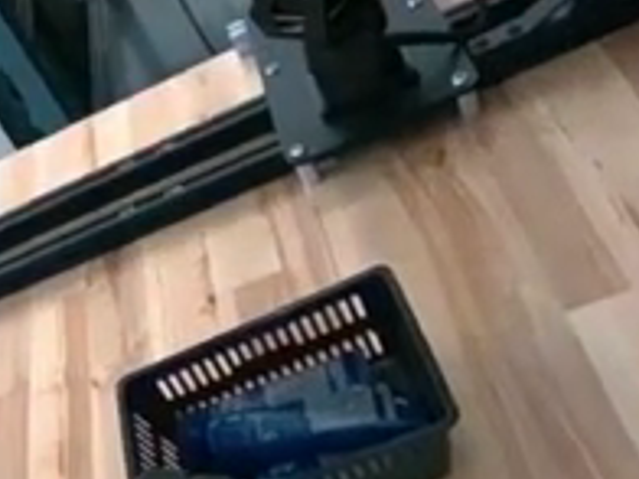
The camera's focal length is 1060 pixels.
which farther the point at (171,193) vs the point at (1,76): the point at (1,76)
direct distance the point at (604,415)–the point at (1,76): 1701 mm
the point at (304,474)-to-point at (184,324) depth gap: 177 mm
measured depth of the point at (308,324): 564 mm
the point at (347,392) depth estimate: 548 mm
